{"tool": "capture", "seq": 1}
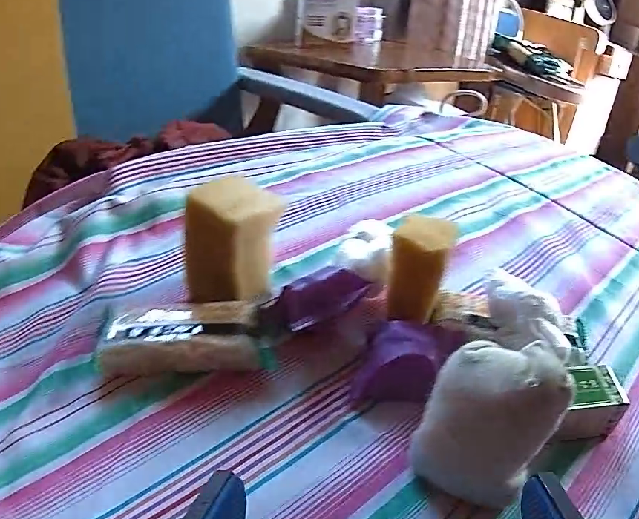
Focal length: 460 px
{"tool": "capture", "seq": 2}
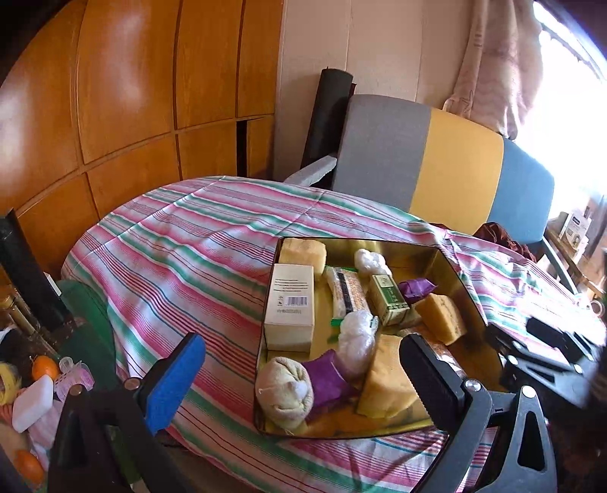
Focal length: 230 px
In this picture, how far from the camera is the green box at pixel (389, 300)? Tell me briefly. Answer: Maybe 28.8cm.
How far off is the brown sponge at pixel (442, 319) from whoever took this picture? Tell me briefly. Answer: Roughly 24.3cm.
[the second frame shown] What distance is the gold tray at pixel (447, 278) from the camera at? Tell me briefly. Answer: Somewhere near 32.2cm.
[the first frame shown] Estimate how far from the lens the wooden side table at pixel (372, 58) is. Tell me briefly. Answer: 107.3cm.
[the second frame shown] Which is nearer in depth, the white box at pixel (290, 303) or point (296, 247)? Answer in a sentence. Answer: The white box at pixel (290, 303) is the nearer one.
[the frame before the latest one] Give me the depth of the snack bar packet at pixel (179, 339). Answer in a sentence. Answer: It's roughly 24.4cm from the lens.
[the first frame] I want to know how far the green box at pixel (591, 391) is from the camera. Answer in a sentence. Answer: The green box at pixel (591, 391) sits about 20.5cm away.
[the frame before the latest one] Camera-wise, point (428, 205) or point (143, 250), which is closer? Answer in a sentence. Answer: That's point (143, 250).
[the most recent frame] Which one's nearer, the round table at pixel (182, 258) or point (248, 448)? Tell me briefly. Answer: Point (248, 448), it seems.
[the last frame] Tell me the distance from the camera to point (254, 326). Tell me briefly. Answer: Around 28.4cm.
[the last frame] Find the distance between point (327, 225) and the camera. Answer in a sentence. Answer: I'd estimate 48.2cm.
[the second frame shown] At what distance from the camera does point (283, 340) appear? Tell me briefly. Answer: Depth: 24.1cm.
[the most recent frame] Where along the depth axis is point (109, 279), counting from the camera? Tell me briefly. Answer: Roughly 30.8cm.
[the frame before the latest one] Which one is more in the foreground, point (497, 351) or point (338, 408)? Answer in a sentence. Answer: Point (497, 351) is nearer the lens.
